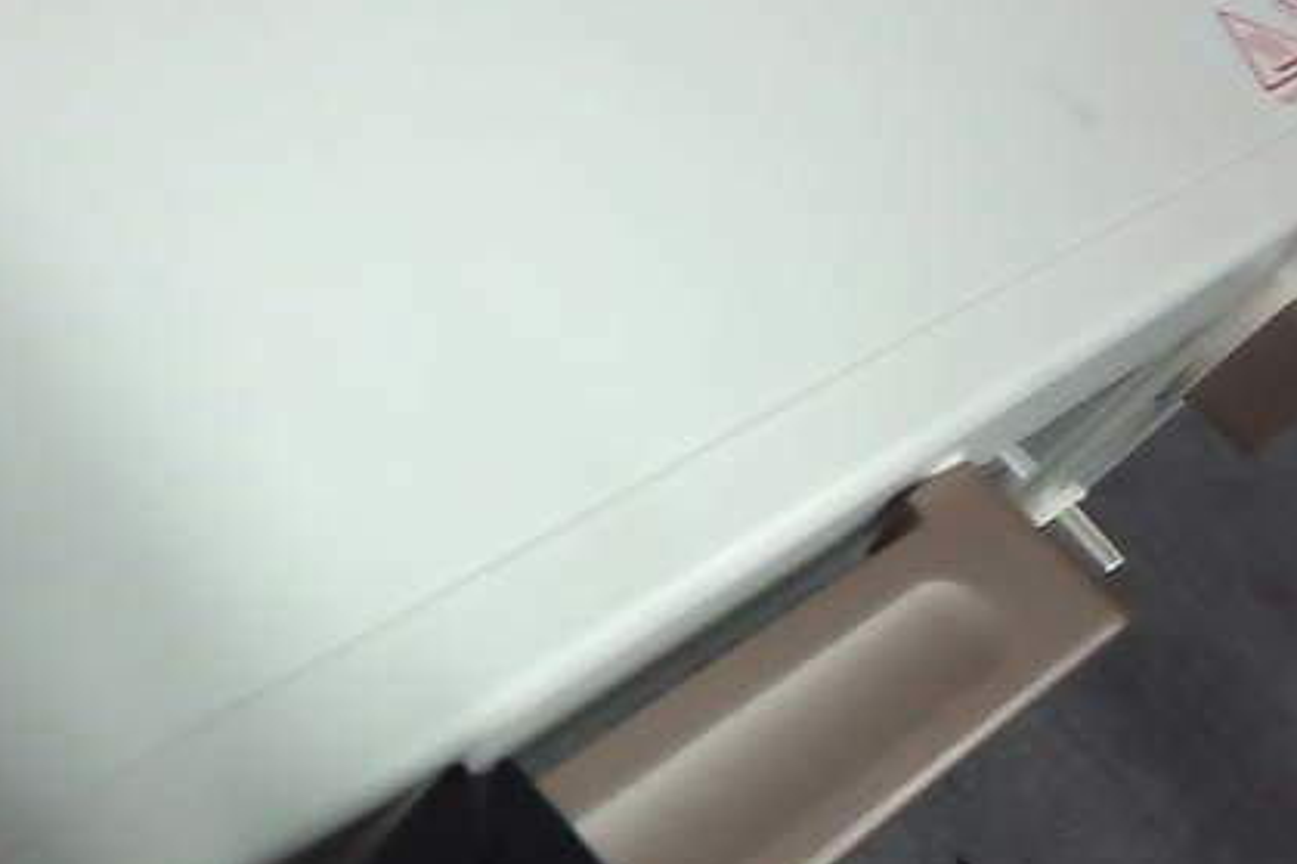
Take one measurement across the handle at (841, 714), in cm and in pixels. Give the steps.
Real size ≈ 2.3 cm
Endpoints: (768, 624), (909, 796)
Apparent size = sqrt((909 - 768)^2 + (796 - 624)^2) = 222 px
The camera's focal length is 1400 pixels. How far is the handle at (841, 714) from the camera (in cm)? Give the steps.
Distance from the camera = focal length * real size / apparent size = 1400 * 2.3 / 222 = 14.5 cm
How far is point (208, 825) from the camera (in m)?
0.113
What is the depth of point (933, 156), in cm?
17.1
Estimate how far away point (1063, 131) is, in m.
0.179
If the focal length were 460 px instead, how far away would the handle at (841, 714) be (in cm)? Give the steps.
Distance from the camera = focal length * real size / apparent size = 460 * 2.3 / 222 = 4.8 cm
